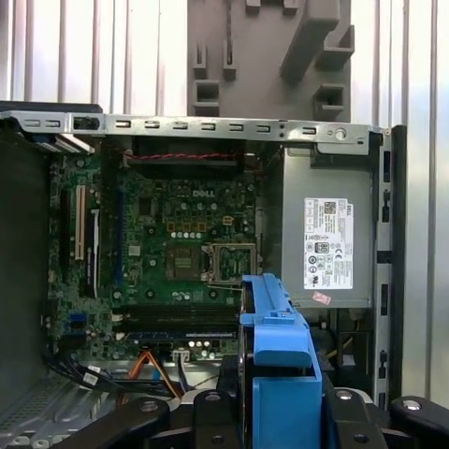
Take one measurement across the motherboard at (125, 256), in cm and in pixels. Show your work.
Actual size ≈ 24.4 cm
Endpoints: (50, 253), (257, 262)
Size in pixels = √((257 − 50)² + (262 − 253)²) = 207 px
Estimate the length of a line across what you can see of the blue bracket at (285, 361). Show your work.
Actual size ≈ 2.1 cm
Endpoints: (254, 365), (316, 358)
Size in pixels = √((316 − 254)² + (365 − 358)²) = 62 px
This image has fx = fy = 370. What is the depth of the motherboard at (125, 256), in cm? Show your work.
Depth = focal length × actual size ÷ size in pixels = 370 × 24.4 ÷ 207 = 43.6 cm
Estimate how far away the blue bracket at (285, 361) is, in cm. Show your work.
Depth = focal length × actual size ÷ size in pixels = 370 × 2.1 ÷ 62 = 12.5 cm
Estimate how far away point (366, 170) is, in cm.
32.0
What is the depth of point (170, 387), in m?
0.394
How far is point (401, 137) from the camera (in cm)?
30.8
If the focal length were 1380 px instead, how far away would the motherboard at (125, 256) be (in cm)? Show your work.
Depth = focal length × actual size ÷ size in pixels = 1380 × 24.4 ÷ 207 = 162.7 cm
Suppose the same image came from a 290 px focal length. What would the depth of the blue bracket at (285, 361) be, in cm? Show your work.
Depth = focal length × actual size ÷ size in pixels = 290 × 2.1 ÷ 62 = 9.8 cm
